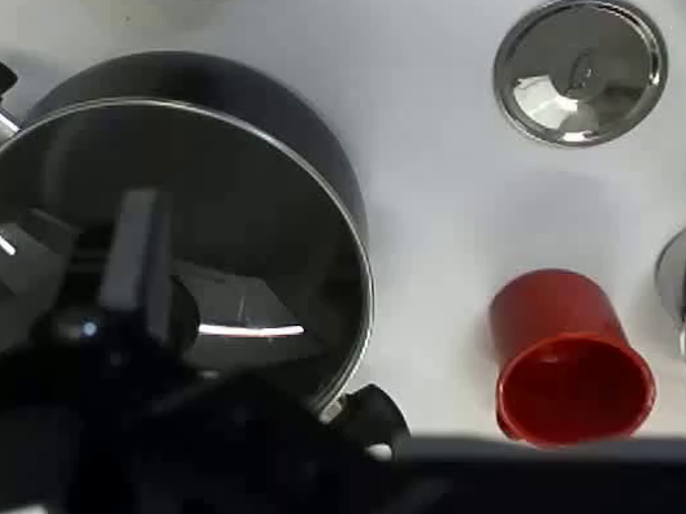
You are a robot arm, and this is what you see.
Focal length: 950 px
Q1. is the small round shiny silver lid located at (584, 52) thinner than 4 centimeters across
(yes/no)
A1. No

